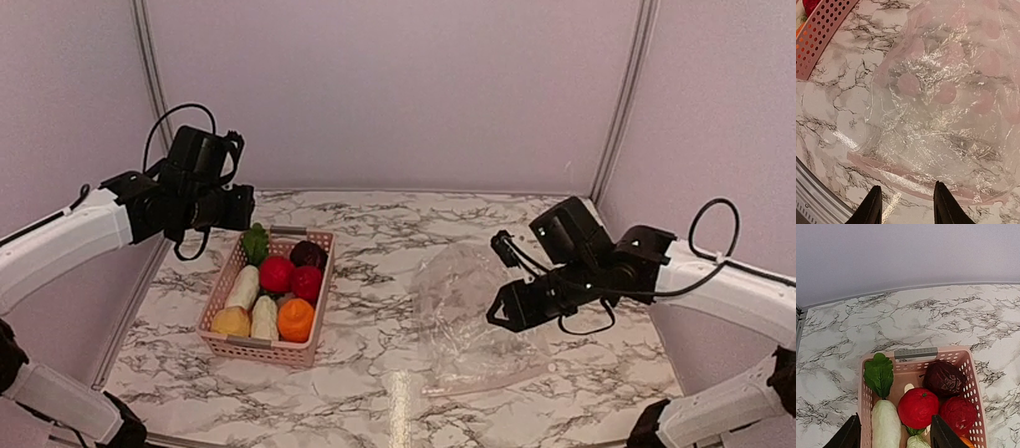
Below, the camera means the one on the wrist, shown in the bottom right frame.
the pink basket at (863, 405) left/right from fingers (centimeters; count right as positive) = -5.3
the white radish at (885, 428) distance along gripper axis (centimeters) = 9.9
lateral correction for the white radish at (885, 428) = left
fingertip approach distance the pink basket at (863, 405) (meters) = 0.123
